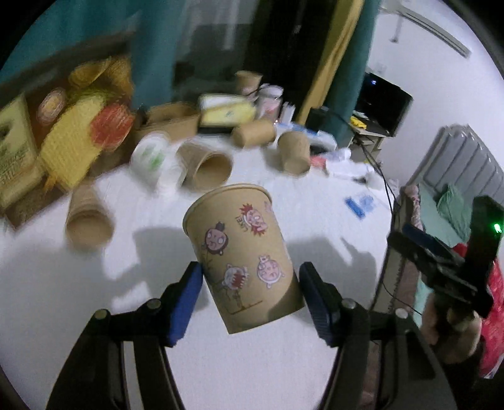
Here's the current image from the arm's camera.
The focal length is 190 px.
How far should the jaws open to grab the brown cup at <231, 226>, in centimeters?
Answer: Approx. 5.2 cm
